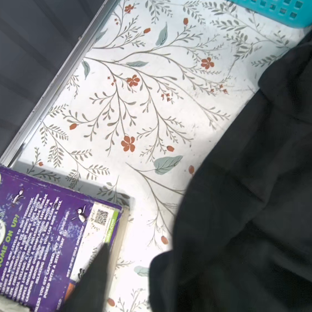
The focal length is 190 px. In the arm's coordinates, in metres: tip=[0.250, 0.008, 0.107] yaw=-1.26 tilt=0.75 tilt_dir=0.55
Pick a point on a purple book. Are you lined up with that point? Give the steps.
Purple book: at (23, 239)
Where the gripper would land if lowered straight down: (169, 227)
Gap right in the image: about -0.150 m
Gap up in the image: about -0.012 m
Image right, in the arm's axes = (cos(yaw), sin(yaw)) = (cos(-1.26), sin(-1.26)) = (0.306, -0.952)
Image up, in the arm's axes = (-sin(yaw), cos(yaw)) = (0.952, 0.306)
Move = gap right * image right + gap up * image up = -0.150 * (0.306, -0.952) + (-0.012) * (0.952, 0.306) = (-0.057, 0.139) m
Goal = tip + move = (0.250, 0.008) + (-0.057, 0.139) = (0.193, 0.147) m
Length of the move = sqrt((-0.057)^2 + 0.139^2) = 0.150 m
Lined up (within 0.02 m)? 0.150 >= 0.02, so no
